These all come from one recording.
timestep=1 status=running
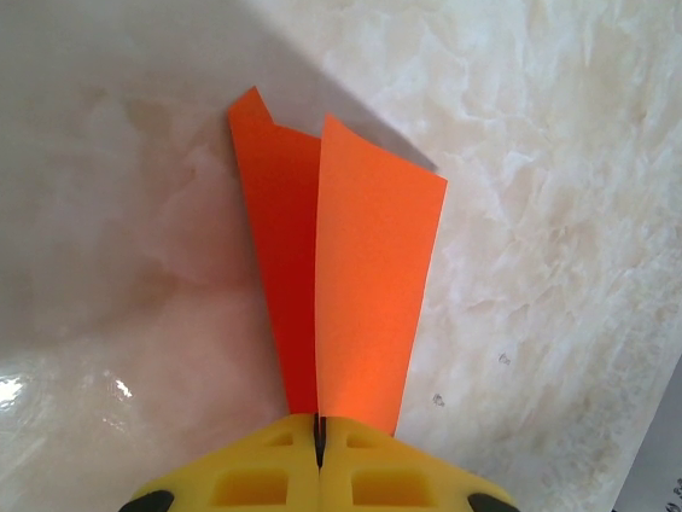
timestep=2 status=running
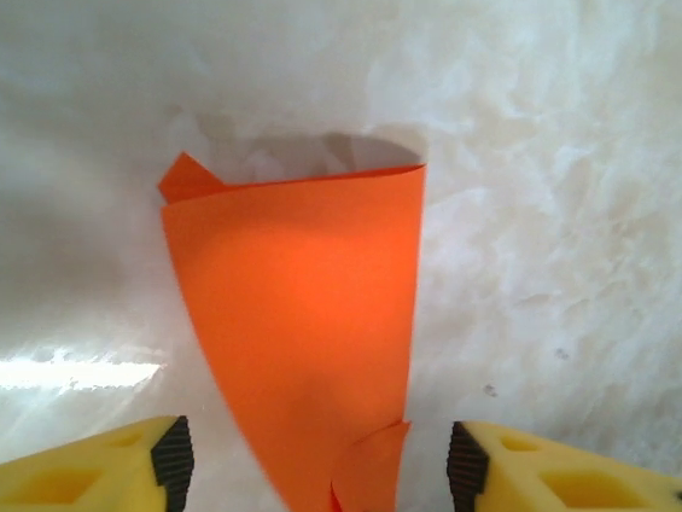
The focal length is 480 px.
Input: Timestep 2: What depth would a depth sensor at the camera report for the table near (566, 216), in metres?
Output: 0.211 m
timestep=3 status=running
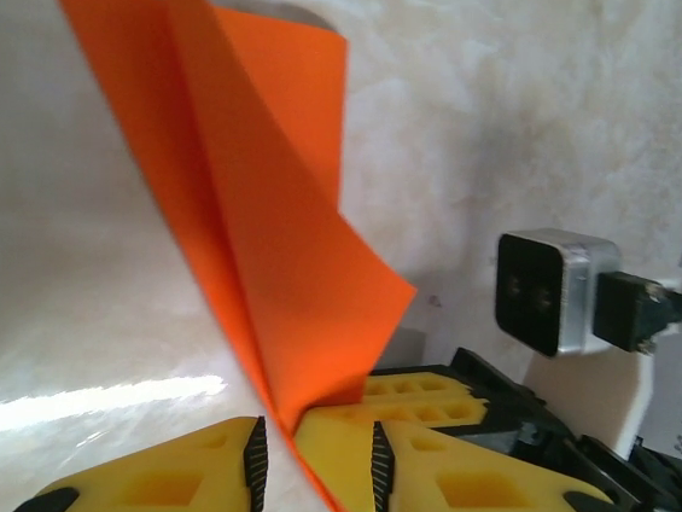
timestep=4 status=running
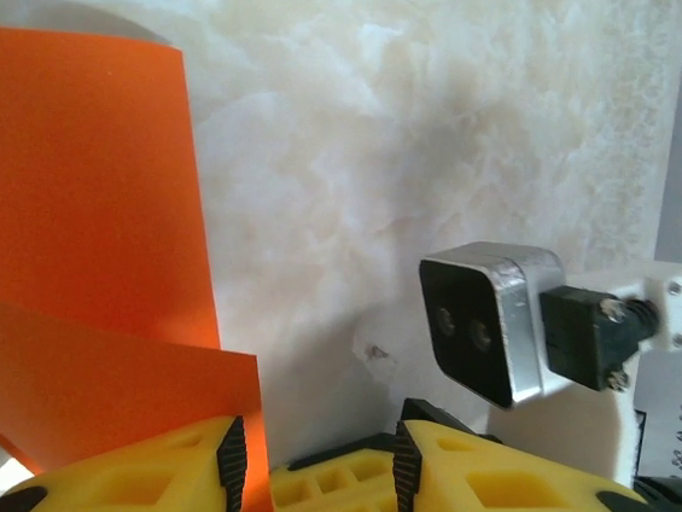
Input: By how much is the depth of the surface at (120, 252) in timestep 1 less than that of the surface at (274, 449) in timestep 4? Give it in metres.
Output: 0.042 m
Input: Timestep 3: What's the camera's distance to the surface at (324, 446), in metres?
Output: 0.153 m
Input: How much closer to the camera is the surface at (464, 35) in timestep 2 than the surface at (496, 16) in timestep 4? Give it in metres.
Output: 0.060 m
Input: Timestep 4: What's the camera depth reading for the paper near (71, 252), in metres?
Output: 0.092 m
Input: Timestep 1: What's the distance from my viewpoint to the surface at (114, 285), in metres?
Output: 0.103 m
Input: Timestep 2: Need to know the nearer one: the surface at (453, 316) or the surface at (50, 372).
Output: the surface at (50, 372)
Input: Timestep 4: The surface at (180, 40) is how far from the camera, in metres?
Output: 0.107 m
